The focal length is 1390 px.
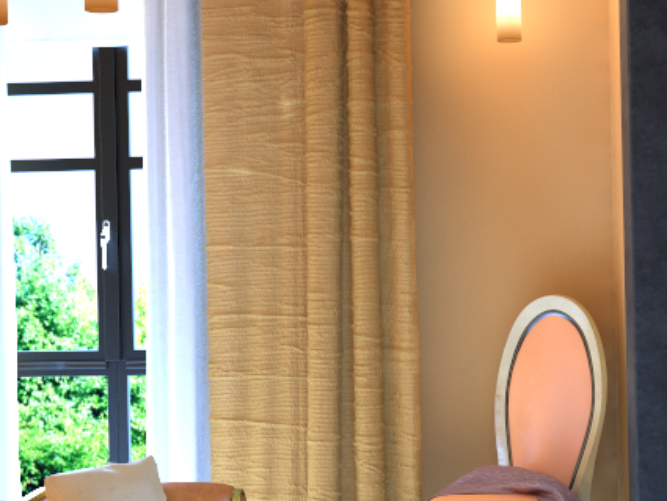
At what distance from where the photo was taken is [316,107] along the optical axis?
4869mm

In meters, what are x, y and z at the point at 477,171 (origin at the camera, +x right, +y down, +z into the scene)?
(0.52, -0.28, 5.04)

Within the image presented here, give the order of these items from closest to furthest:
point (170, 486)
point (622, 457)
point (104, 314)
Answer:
point (170, 486) < point (622, 457) < point (104, 314)

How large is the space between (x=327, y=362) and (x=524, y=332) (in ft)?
2.32

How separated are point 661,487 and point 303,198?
1.62m

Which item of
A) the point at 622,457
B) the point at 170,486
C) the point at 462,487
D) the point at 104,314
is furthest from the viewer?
the point at 104,314

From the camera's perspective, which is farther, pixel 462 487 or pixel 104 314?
pixel 104 314

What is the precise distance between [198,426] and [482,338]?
3.53 ft

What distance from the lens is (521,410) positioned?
483cm

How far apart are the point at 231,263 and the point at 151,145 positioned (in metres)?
0.52

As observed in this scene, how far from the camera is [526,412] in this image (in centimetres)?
480

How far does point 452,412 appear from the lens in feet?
16.6

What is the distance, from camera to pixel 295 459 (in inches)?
196

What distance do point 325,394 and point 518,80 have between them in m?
1.33

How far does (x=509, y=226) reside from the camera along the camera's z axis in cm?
503

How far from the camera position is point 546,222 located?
5.02m

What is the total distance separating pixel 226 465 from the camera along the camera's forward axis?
499 centimetres

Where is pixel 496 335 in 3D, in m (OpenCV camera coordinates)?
(0.59, 0.31, 5.04)

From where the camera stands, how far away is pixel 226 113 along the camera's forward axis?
16.3 feet

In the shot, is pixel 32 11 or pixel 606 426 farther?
pixel 32 11

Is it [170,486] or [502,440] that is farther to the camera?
[502,440]

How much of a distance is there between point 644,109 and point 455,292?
1.15m

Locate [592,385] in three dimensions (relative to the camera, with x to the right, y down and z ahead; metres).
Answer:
(0.88, 0.46, 4.71)
